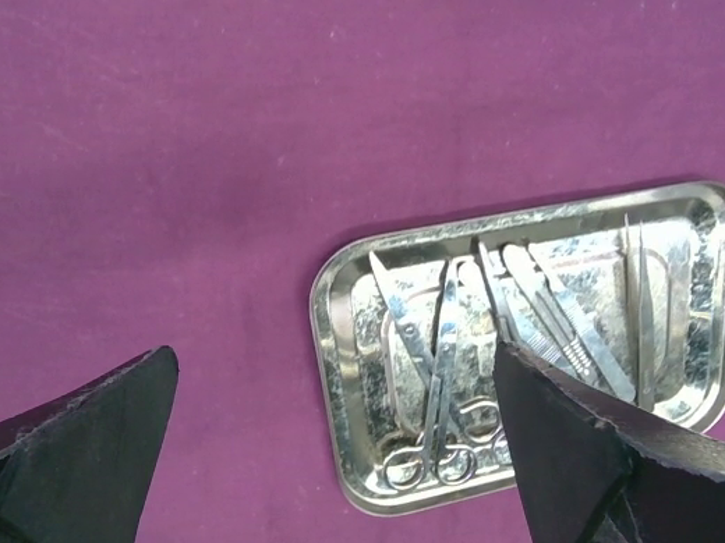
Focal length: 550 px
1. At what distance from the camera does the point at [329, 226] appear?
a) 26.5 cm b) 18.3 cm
a) 26.5 cm
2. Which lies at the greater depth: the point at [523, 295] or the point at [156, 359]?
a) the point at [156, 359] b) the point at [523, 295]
b) the point at [523, 295]
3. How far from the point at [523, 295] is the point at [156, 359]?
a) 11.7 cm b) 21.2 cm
b) 21.2 cm
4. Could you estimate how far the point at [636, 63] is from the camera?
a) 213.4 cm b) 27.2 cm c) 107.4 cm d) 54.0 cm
b) 27.2 cm
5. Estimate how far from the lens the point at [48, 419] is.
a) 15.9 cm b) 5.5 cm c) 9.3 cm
c) 9.3 cm
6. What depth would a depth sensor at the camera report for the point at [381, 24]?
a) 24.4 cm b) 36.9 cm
a) 24.4 cm
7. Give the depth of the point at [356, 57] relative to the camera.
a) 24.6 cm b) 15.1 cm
a) 24.6 cm
